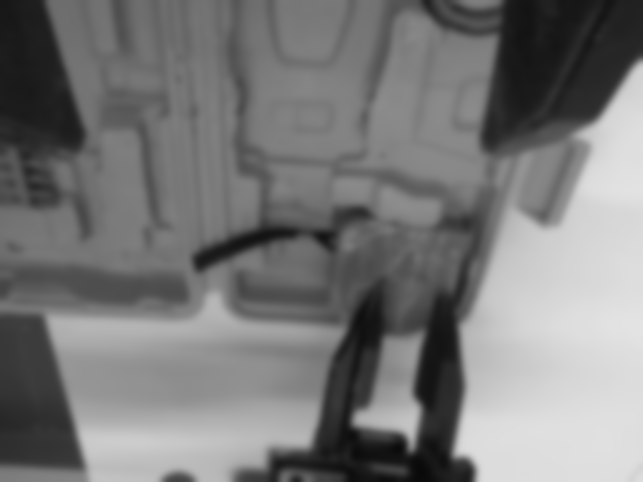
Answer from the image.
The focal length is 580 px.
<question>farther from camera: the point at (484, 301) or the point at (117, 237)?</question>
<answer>The point at (484, 301).</answer>
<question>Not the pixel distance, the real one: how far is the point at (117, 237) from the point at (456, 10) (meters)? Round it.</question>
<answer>Approx. 0.17 m.</answer>
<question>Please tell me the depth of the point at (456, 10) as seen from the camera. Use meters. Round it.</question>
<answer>Approx. 0.19 m.</answer>
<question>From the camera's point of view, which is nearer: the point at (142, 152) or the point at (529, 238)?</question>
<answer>The point at (142, 152).</answer>
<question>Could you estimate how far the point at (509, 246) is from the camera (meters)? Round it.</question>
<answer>Approx. 0.28 m.</answer>
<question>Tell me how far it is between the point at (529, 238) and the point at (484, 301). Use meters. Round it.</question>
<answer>Approx. 0.05 m.</answer>
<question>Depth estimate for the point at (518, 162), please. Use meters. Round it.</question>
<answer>Approx. 0.22 m.</answer>
